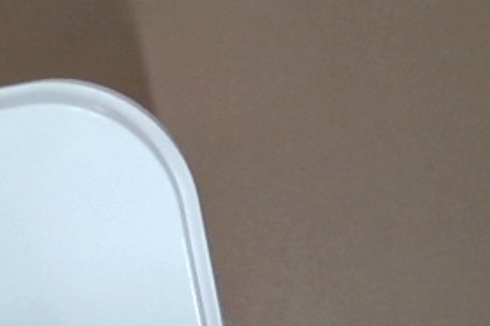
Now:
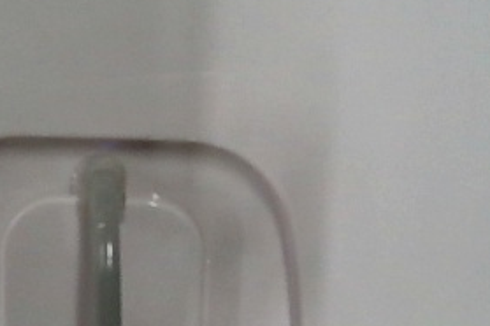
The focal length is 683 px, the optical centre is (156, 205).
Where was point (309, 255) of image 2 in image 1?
out of view
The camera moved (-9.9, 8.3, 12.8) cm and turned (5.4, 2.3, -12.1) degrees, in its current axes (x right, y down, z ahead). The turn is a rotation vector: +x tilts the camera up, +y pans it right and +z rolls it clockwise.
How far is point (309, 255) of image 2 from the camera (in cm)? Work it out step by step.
In image 1: out of view, so can't triangulate
Estimated depth ~ 16.2 cm
